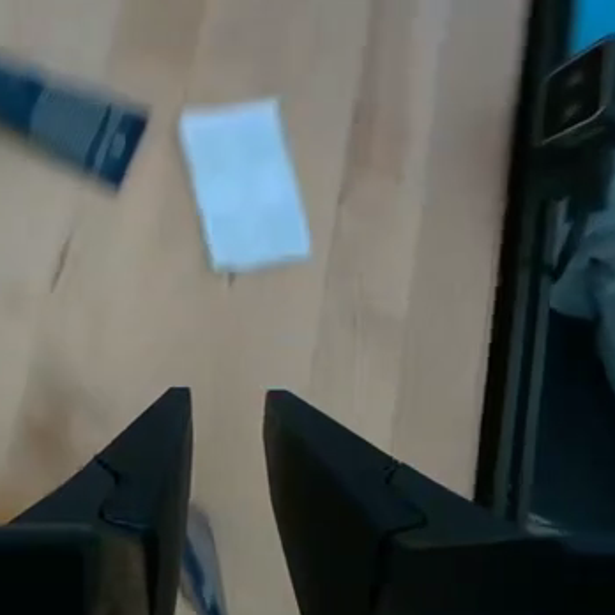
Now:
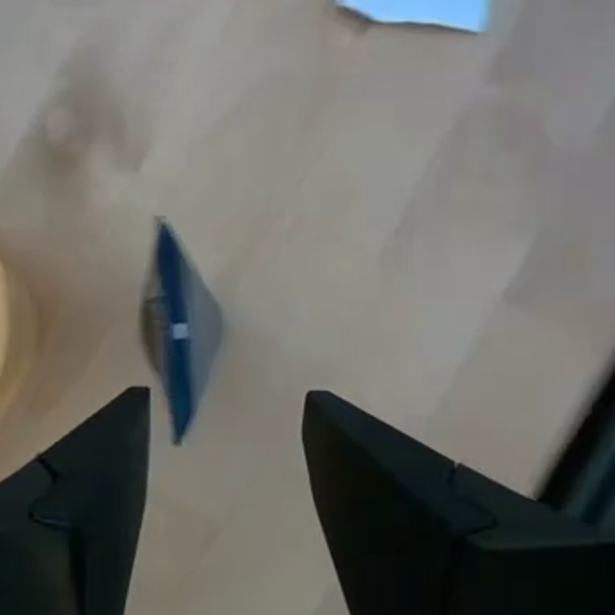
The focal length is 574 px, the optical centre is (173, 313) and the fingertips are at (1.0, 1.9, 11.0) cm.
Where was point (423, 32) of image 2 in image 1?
[273, 269]
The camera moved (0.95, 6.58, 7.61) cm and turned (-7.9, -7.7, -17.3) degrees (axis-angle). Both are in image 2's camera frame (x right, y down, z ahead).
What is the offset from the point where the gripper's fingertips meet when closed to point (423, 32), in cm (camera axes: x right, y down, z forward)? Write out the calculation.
Same point in image 1: (273, 269)
Lens distortion: small
Corrected for the turn = (273, 269) rotated by (7.9, 7.7, 17.3) degrees = (378, 232)
Disparity in y = 232 − 32 = 200 px
Pixels from centre = 232 − 313 = -81 px
Depth = (focal length × move down − pixels from centre × move ahead) / disparity = (574 × 6.58 − (-81) × 7.61) / 200 = (3776.92 − (-616.41)) / 200 = 4393.33 / 200 = 22.0 cm
Right of the camera ≈ 9.7 cm
Down from the camera ≈ -10.9 cm
From the fingertips = (right, down, depth) − fingertips = (9.7, -10.9, 22.0) − (1.0, 1.9, 11.0) = (8.7, -12.8, 11.0) cm
Between the fingers? no
